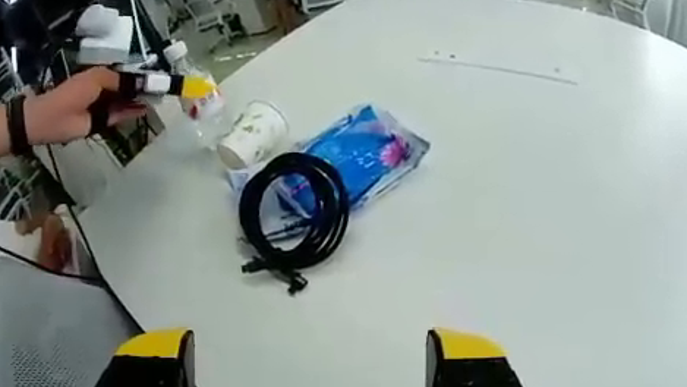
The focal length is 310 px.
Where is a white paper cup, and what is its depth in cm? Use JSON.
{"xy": [260, 129], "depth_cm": 38.1}
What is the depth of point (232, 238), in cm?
33.2
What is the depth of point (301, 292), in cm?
26.0
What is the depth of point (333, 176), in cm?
28.0
